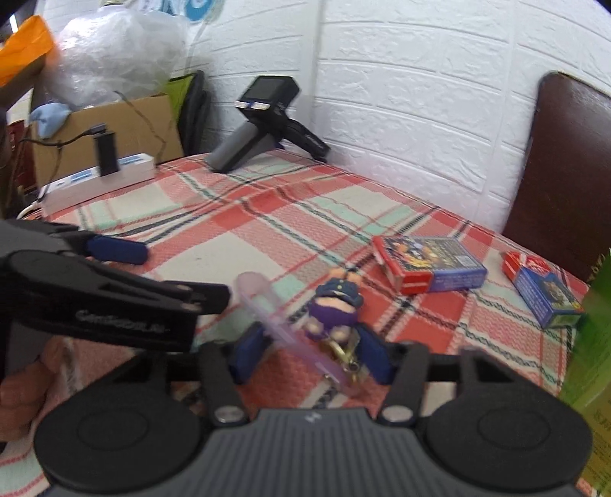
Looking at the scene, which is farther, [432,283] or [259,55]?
[259,55]

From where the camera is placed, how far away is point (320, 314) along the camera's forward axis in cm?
13.2

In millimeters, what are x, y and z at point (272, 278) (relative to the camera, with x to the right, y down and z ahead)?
(-29, 10, 202)

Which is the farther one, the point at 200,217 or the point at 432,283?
the point at 200,217

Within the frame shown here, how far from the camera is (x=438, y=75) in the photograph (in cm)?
31.2

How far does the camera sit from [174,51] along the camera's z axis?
49.7 cm

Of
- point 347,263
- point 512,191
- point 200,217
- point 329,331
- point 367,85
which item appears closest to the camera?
point 329,331

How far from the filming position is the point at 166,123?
0.493 m

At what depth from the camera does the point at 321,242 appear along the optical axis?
24.9 cm

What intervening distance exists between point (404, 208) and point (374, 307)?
0.190 m

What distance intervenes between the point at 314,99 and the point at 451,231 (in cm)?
34.3

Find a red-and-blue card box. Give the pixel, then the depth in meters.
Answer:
[430,264], 0.209 meters

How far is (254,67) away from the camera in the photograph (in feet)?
1.655

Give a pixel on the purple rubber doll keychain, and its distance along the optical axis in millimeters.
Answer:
(336, 310), 130 millimeters

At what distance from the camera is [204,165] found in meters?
0.407

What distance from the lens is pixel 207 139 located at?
699mm

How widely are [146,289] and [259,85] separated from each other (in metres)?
0.404

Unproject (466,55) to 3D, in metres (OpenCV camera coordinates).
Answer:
(0.212, -0.289, 0.271)

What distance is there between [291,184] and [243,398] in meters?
0.263
